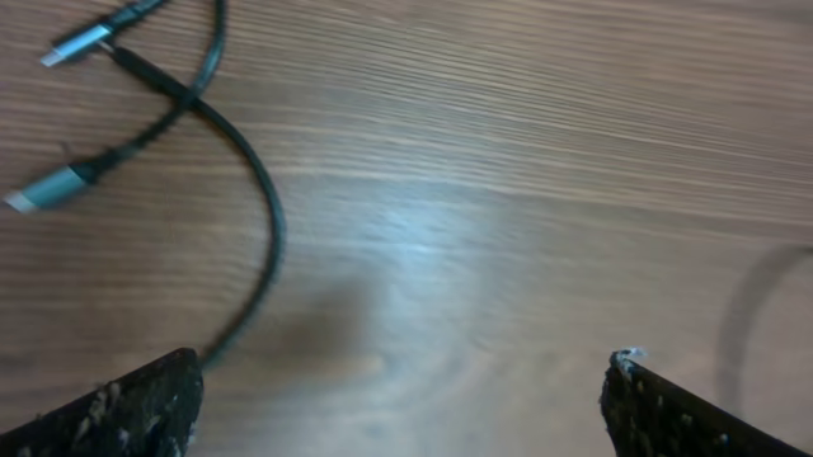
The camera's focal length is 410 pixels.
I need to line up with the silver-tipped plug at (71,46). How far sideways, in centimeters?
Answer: 13.9 left
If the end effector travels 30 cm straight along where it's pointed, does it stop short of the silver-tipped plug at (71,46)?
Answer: no
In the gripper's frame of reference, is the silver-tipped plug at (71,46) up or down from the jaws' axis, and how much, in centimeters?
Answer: 6.6 up
